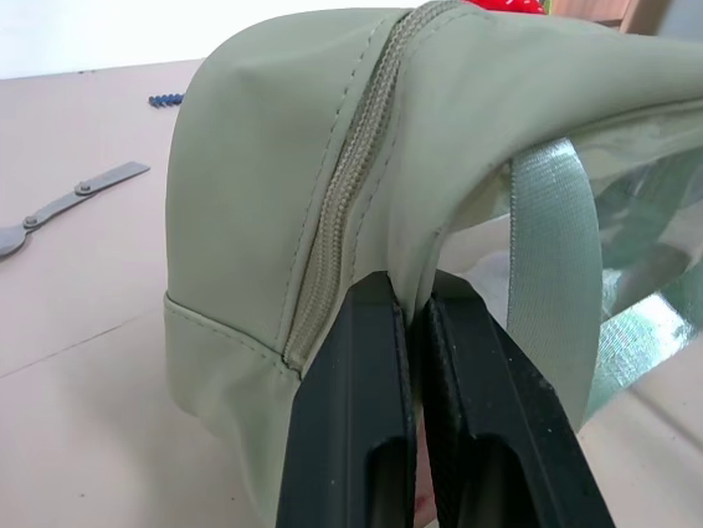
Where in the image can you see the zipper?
(354, 184)

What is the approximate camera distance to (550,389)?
0.214 feet

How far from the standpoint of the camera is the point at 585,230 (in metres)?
0.097

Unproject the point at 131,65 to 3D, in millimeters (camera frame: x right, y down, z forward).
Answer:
(-248, -225, 551)

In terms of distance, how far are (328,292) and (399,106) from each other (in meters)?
0.045

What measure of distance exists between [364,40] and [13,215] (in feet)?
0.950

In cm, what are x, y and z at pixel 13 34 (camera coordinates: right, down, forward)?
(-32.2, -21.9, 46.5)

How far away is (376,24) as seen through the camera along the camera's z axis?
0.107m

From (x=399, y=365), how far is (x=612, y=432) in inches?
8.63

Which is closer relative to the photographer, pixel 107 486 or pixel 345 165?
pixel 345 165

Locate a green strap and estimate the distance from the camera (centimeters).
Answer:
[548, 271], 10.0 centimeters

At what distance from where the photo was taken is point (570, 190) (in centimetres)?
9.5

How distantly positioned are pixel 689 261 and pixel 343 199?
0.164 meters

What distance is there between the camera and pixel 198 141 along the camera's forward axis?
0.131m

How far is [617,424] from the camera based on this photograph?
0.787 ft

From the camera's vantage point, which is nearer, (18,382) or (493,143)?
(493,143)

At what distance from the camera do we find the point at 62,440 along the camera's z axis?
0.641 ft

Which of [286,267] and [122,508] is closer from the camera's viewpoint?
[286,267]

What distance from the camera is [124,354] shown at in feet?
0.765
